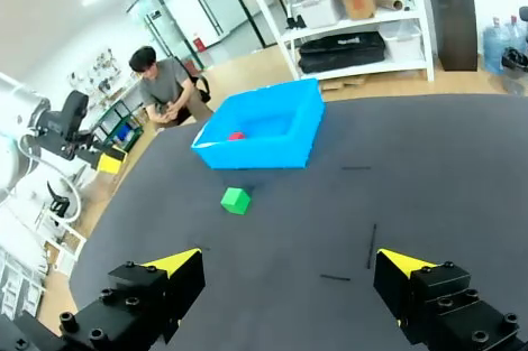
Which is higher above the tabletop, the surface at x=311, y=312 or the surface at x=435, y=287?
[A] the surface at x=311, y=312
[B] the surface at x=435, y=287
B
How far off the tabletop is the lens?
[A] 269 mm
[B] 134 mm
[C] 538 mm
A
